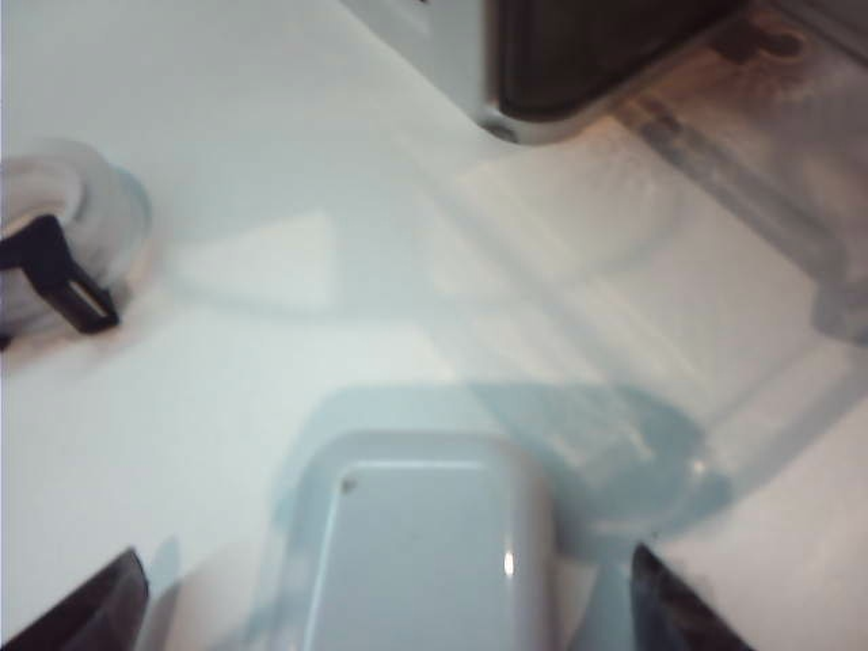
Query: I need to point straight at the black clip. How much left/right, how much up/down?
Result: 7 cm left and 3 cm up.
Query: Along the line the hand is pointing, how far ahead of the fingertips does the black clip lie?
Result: Approximately 5 cm.
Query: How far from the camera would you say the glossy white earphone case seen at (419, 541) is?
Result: Approximately 9 cm.
